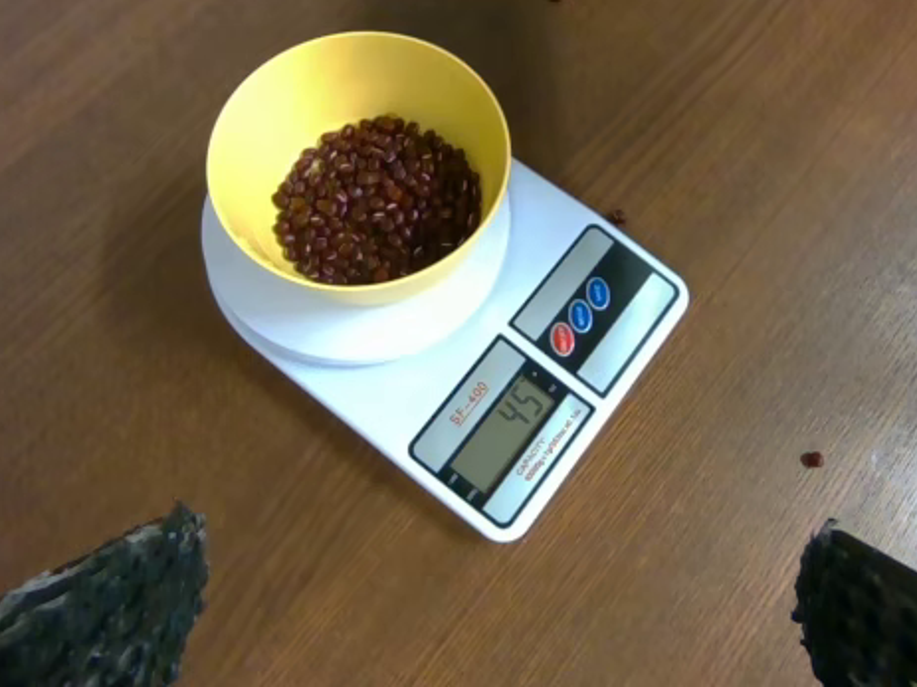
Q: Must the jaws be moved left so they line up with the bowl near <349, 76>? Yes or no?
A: Yes
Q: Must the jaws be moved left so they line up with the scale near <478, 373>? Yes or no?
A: Yes
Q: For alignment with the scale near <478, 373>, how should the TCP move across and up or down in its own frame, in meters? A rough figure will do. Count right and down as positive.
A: (-0.01, 0.07)
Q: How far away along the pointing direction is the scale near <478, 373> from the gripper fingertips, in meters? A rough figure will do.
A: 0.18
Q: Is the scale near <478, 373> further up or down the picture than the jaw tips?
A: Up
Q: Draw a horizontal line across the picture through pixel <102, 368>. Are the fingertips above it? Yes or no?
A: No
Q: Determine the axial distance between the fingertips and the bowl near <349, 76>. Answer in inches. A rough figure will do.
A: 9
